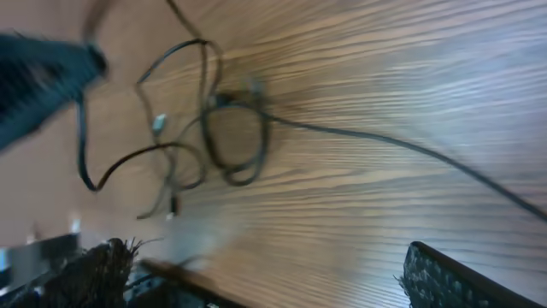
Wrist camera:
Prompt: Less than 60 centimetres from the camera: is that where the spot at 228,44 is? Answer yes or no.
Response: yes

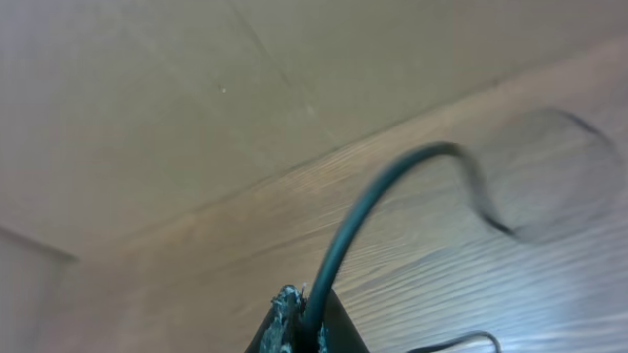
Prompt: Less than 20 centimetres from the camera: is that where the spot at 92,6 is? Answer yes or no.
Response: no

